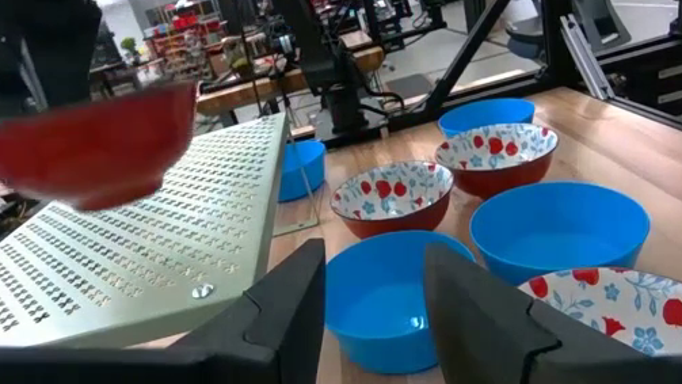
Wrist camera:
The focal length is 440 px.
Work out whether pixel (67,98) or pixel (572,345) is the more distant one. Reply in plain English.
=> Comparing pixel (67,98) with pixel (572,345), the object at greater depth is pixel (67,98).
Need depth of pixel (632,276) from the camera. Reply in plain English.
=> The distance between the lens and pixel (632,276) is 0.245 m.
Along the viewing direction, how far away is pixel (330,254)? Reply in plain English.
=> Looking through the camera, pixel (330,254) is about 0.463 m away.
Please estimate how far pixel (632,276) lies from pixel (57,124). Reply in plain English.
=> Measured point to point, pixel (632,276) and pixel (57,124) are 0.313 m apart.
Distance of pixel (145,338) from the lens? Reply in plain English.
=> Pixel (145,338) has a depth from the camera of 0.191 m.
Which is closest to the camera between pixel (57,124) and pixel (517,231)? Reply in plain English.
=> Depth-wise, of pixel (57,124) and pixel (517,231), the nearer is pixel (57,124).
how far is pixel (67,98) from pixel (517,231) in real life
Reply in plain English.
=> The actual distance between pixel (517,231) and pixel (67,98) is close to 0.357 m.
